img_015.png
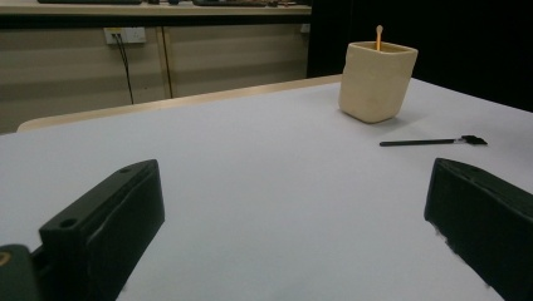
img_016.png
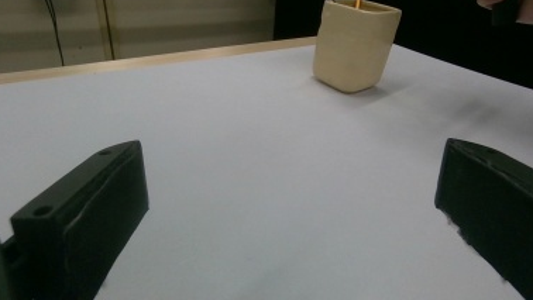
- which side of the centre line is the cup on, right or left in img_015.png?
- right
